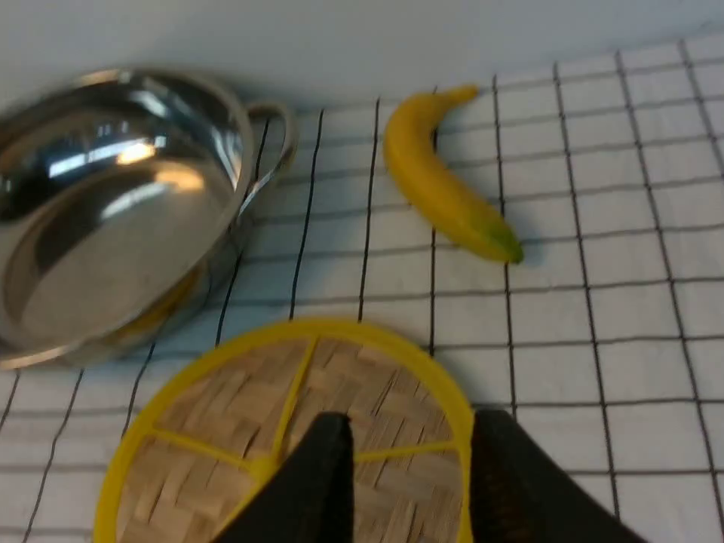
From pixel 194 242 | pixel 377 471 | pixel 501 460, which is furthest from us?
pixel 194 242

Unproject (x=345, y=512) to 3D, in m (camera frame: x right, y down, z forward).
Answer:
(-0.003, 0.037, 0.105)

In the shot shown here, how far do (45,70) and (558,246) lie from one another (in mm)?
408

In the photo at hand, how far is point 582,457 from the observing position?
35.0 cm

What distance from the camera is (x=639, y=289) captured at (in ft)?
1.30

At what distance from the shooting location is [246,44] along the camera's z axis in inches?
20.51

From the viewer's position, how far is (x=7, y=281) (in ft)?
1.73

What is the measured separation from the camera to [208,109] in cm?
50.6

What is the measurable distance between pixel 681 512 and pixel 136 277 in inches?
14.94

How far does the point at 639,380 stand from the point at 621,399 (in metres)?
0.01

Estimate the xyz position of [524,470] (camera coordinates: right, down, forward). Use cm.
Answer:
(2.2, 2.7, 9.1)

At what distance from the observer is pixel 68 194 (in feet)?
1.85

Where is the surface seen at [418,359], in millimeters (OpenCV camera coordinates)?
(32, 50, 390)

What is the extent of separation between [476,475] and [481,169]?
1.307 feet

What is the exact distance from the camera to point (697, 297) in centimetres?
38.5

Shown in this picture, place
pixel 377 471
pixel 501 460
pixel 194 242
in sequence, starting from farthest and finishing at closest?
pixel 194 242, pixel 377 471, pixel 501 460

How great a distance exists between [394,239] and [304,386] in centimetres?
12.8

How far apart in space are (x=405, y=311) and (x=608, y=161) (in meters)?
0.17

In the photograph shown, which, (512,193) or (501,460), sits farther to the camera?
(512,193)

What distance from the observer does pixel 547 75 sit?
0.52 metres

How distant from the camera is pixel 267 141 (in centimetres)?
56.3

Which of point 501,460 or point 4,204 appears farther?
point 4,204

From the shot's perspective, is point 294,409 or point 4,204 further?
point 4,204
